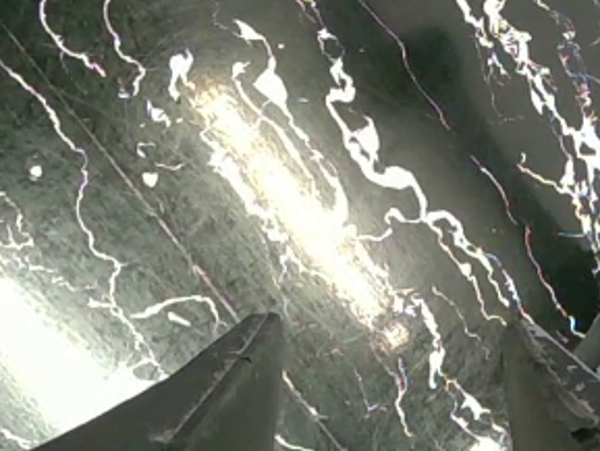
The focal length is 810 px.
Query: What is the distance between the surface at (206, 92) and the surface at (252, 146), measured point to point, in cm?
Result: about 3.4 cm
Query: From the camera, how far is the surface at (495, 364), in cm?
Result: about 47.4 cm
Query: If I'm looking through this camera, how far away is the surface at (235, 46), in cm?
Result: about 40.4 cm
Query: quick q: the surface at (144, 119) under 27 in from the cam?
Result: yes
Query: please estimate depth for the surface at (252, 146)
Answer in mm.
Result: about 405 mm
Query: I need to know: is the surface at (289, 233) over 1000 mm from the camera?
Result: no
